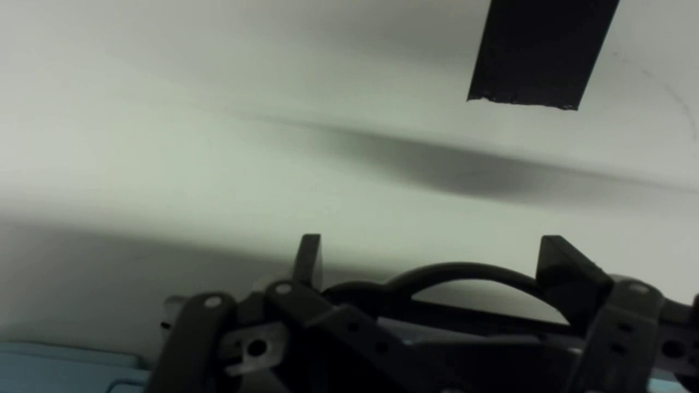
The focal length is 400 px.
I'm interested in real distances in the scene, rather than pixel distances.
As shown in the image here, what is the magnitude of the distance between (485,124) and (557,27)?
4.7 centimetres

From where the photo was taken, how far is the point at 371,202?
0.210 meters

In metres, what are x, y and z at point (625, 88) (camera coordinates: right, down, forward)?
(0.120, -0.048, 0.175)

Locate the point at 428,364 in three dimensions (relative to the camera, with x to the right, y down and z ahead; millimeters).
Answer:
(15, 32, 78)

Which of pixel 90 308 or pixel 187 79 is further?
pixel 90 308

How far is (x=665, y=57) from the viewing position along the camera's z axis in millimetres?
168

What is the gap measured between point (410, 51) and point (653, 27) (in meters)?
0.097

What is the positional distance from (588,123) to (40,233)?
0.296 m

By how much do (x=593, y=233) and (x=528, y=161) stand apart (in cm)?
6.2

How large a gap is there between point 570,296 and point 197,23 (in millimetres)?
177

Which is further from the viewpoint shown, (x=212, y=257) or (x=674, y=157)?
(x=212, y=257)

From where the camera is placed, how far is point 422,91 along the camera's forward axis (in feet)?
0.585

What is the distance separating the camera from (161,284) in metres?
0.247

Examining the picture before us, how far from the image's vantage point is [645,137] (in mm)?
187

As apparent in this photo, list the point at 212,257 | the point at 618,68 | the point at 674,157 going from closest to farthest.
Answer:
the point at 618,68, the point at 674,157, the point at 212,257

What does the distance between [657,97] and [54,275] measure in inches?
13.32

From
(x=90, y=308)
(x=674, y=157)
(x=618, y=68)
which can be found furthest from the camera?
(x=90, y=308)

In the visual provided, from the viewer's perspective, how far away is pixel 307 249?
0.460ft

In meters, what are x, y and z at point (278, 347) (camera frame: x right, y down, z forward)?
(-0.019, 0.041, 0.108)

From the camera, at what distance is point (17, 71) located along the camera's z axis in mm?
183

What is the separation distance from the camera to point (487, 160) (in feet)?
0.642

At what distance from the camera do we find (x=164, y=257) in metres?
0.236

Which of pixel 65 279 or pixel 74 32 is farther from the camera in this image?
pixel 65 279
